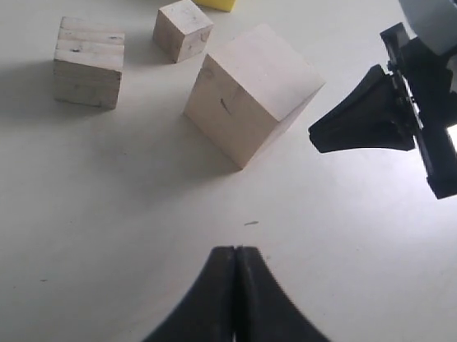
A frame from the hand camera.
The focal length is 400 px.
For the smallest cube at 182,30, the width is 5.9 cm.
Of the small wooden cube at 90,48 and the smallest cube at 182,30, the lower depth value goes to the small wooden cube.
